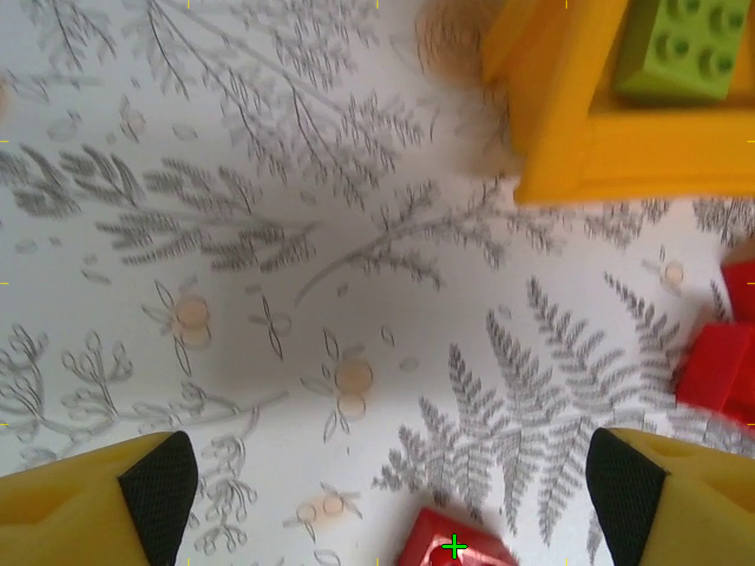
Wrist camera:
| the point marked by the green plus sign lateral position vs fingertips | 2.1 centimetres to the right |
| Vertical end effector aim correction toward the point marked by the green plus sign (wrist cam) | Down |
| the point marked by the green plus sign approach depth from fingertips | 2.1 centimetres |
